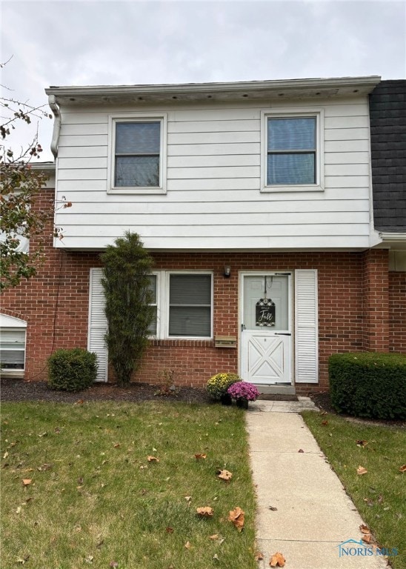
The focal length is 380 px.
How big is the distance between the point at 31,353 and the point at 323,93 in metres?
7.65

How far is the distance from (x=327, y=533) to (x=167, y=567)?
49.0 inches

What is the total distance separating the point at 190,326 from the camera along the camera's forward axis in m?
7.79

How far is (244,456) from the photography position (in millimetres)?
4266

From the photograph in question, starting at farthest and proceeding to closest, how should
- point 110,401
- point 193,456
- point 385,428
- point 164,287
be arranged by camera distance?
point 164,287 > point 110,401 > point 385,428 > point 193,456

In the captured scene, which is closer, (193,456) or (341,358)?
(193,456)

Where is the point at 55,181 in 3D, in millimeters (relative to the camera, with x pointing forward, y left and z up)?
(7855, 3036, 2123)

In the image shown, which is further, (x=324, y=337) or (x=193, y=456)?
(x=324, y=337)

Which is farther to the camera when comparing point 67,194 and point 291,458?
point 67,194

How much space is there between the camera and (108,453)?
428 cm

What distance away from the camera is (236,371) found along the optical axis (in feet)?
24.7

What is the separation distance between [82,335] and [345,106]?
681cm

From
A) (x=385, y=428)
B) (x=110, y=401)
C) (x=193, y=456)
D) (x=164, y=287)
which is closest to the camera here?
(x=193, y=456)

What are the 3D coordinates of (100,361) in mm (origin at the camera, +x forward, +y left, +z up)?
(7836, 2102, -1586)

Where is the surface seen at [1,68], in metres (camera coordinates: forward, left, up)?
(4.28, 2.25, 2.42)

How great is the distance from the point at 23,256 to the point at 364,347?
5989 millimetres

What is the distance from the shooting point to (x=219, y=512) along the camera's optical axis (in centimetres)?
309

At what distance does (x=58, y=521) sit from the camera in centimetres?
297

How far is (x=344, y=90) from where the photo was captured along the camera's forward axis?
698 centimetres

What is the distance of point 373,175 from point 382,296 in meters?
2.20

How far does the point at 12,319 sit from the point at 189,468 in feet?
18.7

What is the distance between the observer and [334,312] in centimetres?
741

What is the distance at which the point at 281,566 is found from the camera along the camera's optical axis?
2.48 m
